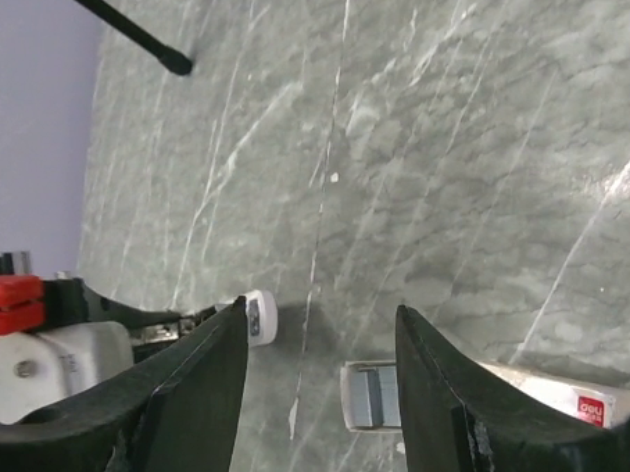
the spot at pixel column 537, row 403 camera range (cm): 8.2
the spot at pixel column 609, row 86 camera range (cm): 18.2
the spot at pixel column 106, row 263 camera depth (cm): 61.7
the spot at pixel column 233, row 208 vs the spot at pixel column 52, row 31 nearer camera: spot at pixel column 233, row 208
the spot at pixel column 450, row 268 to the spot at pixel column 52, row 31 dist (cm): 67.2
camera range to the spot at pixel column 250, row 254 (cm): 36.6
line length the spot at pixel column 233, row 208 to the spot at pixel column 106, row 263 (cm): 29.2
